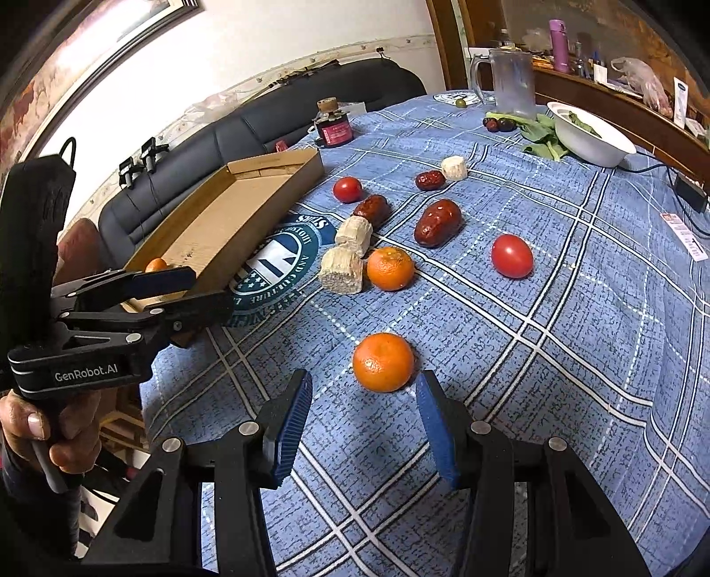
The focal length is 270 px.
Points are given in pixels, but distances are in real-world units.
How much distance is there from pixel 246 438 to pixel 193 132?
60.93 inches

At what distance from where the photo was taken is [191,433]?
0.155m

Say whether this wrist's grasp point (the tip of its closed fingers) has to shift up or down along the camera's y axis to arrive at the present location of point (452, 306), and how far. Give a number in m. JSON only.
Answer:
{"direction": "up", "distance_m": 0.036}

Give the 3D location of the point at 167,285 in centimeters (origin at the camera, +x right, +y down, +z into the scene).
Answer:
(-14.7, -1.5, 16.7)

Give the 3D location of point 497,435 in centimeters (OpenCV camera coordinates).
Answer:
(4.2, 4.0, 7.0)

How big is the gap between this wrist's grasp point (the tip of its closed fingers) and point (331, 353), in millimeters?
53

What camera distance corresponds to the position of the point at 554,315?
15.2cm

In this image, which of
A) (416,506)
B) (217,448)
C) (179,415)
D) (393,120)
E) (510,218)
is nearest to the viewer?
(217,448)

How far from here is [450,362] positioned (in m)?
0.155

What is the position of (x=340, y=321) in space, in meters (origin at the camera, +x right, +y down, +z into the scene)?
(-0.016, 0.011, 0.193)

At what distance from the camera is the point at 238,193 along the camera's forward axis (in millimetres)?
382

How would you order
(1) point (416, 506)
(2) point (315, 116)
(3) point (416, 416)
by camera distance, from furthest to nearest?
1. (2) point (315, 116)
2. (3) point (416, 416)
3. (1) point (416, 506)

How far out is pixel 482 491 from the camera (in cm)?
5.0

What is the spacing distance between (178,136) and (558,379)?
1.638 metres

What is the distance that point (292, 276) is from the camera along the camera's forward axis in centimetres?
23.7

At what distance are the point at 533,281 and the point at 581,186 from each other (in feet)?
0.590

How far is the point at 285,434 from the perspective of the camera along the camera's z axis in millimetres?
76

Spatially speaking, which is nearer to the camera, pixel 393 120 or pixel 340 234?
pixel 340 234

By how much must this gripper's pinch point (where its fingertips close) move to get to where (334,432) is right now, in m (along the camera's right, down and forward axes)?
(-0.017, 0.037, 0.016)

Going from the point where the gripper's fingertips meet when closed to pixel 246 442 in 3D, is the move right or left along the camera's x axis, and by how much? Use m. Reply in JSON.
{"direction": "left", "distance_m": 0.035}

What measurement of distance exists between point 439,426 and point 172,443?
8.7cm

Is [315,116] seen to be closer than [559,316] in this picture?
No

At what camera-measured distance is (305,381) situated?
108 millimetres

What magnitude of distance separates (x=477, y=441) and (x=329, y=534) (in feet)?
0.344

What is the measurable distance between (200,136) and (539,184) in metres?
1.335

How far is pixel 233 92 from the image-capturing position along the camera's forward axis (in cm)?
94.4
